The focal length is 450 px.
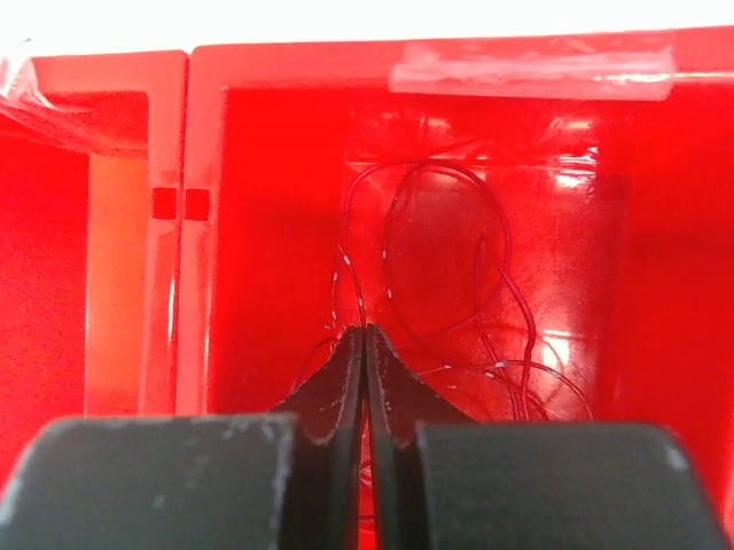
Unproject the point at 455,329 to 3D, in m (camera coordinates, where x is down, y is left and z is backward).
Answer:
(0.017, -0.031, -0.159)

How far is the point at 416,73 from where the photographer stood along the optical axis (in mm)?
80

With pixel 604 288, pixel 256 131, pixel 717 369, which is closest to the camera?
pixel 717 369

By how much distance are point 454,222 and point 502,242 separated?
0.058ft

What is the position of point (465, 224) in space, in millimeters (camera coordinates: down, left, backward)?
(-20, -33, -155)

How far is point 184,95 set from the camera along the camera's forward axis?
9.7cm

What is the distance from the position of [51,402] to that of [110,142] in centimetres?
12.0

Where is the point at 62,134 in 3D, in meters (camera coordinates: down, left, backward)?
(-0.044, 0.092, -0.133)

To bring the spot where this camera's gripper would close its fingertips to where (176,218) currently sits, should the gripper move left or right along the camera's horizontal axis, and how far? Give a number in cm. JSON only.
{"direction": "left", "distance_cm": 4.2}

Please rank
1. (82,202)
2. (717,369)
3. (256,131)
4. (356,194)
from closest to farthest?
(717,369)
(256,131)
(356,194)
(82,202)

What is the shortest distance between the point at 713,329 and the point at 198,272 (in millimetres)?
106

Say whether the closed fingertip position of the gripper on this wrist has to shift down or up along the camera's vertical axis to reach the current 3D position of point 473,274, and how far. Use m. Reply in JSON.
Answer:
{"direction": "up", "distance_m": 0.020}

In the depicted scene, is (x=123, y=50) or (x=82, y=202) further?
(x=82, y=202)

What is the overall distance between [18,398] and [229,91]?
0.164 meters

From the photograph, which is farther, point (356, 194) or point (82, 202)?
point (82, 202)

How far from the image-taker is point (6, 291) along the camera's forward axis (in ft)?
0.552

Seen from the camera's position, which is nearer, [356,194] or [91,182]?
[356,194]

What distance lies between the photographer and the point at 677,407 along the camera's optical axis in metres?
0.097

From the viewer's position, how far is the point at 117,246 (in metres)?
0.194

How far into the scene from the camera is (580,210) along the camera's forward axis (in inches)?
5.68

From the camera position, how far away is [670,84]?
7.0 centimetres

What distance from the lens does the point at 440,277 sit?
0.521 ft

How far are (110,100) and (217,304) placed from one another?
5.6 cm

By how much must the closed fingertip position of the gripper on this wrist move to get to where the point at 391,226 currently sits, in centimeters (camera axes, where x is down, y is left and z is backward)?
(-3.7, -1.0, -1.3)

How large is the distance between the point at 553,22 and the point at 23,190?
20.0 cm

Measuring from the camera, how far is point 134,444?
0.033 meters

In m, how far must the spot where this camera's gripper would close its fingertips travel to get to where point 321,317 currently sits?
0.019
